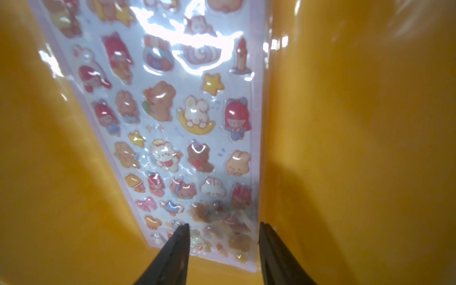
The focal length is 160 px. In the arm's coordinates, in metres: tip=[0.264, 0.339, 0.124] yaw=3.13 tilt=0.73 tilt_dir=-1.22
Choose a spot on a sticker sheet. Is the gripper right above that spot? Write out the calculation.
Sticker sheet: pixel (160, 63)
Spot straight below the gripper: (234, 224)
Error right in the image ≈ -0.015 m
Error up in the image ≈ 0.075 m
Image right, in the arm's axes = (cos(yaw), sin(yaw)) = (cos(3.13), sin(3.13)) = (-1.000, 0.012)
Image up, in the arm's axes = (-sin(yaw), cos(yaw)) = (-0.012, -1.000)
Move = error right × image right + error up × image up = -0.015 × (-1.000, 0.012) + 0.075 × (-0.012, -1.000) = (0.014, -0.075) m
New position = tip + move = (0.264, 0.339) + (0.014, -0.075) = (0.278, 0.264) m
Length of the move = √(0.014² + (-0.075)²) = 0.076 m
Lined up (within 0.02 m)? 0.076 ≥ 0.02, so no
